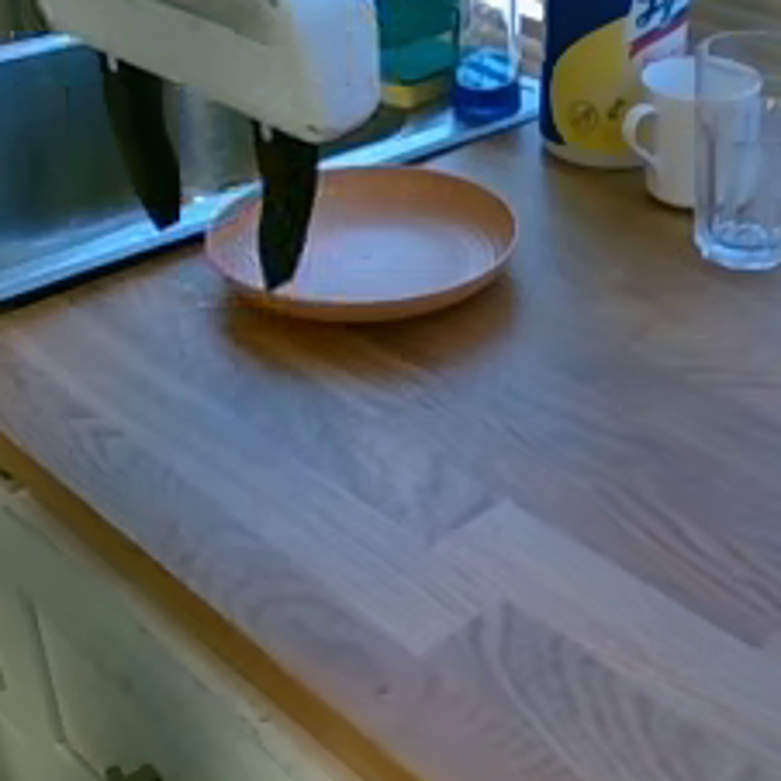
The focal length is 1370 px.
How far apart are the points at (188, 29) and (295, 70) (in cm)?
6.8
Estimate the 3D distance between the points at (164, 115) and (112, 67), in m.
0.034
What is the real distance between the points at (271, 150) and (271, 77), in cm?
4.3
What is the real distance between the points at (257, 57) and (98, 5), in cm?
10.8
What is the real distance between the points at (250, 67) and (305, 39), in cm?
4.6
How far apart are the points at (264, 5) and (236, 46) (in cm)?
2.8
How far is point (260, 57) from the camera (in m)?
0.573
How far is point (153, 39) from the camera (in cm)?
61.6
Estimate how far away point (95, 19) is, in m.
0.639
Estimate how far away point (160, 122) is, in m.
0.679
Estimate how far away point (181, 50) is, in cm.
60.6
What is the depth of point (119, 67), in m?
0.656
